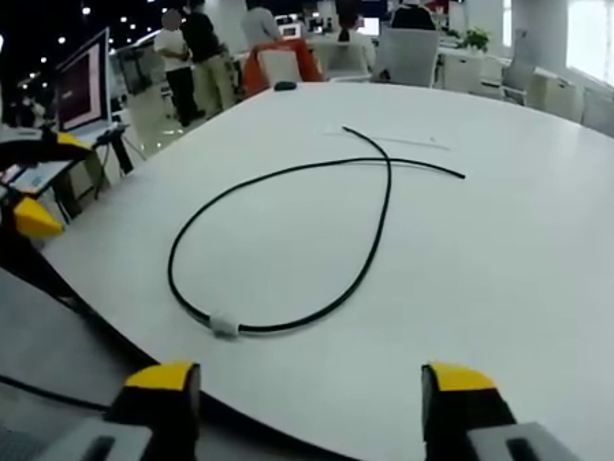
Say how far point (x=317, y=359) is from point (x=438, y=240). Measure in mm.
213 mm
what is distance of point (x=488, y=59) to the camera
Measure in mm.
2328 mm
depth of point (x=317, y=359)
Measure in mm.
246 mm
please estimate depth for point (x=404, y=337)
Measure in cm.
25.0 cm
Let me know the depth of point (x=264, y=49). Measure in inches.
84.1 in
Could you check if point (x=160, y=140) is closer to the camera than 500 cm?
yep
